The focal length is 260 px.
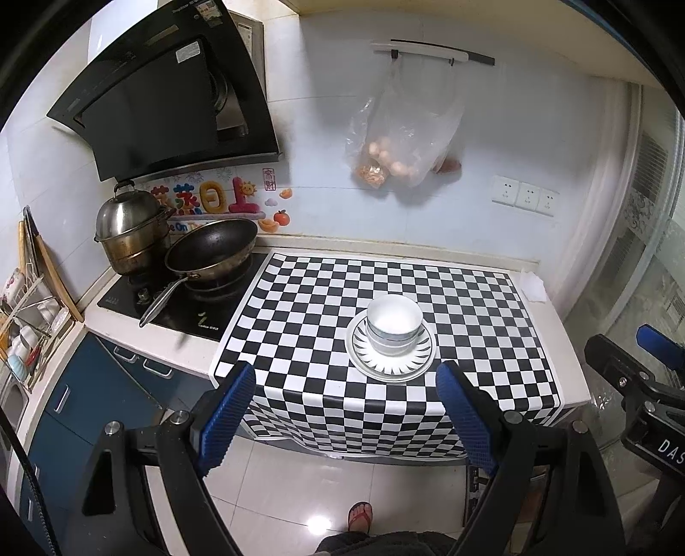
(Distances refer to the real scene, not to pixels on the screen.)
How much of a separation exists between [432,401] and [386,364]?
128mm

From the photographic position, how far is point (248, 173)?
781 millimetres

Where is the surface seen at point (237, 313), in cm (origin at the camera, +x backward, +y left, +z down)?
(-67.5, 29.3, 6.1)

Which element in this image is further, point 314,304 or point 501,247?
point 501,247

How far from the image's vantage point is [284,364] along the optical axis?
56.9cm

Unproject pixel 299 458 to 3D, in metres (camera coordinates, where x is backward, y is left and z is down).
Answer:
(-1.040, 0.209, 0.789)

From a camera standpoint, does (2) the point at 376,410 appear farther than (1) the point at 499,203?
No

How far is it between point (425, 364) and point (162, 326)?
72.4 cm

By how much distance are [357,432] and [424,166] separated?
2.296ft

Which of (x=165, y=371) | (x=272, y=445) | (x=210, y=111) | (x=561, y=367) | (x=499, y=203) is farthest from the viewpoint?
(x=272, y=445)

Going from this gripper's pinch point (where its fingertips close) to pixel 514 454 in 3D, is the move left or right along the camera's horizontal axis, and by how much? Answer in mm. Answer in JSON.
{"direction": "right", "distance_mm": 50}

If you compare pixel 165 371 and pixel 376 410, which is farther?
pixel 165 371

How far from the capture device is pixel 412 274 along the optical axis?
82.1 centimetres

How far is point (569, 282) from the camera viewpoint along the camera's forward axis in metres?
0.668

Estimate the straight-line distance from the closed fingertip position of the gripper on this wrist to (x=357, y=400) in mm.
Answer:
417

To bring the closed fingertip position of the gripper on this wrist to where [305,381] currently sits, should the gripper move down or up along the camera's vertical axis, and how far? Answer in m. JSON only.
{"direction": "down", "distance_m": 0.159}

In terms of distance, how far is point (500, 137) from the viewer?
568 millimetres

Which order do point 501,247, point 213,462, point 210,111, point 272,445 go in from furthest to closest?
1. point 272,445
2. point 501,247
3. point 210,111
4. point 213,462

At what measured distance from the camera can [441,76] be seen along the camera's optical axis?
1.587 feet

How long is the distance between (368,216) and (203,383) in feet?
2.334

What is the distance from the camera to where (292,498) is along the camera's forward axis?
885 mm

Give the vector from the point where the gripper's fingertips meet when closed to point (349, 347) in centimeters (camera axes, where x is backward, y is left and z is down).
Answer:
(-42.1, -1.0, 8.6)

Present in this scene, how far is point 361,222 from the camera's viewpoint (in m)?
0.851

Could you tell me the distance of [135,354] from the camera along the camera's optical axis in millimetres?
601

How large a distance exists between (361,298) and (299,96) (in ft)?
2.037

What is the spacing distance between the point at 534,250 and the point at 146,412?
1939 millimetres

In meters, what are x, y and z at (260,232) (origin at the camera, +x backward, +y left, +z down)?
(-0.937, 0.318, -0.222)
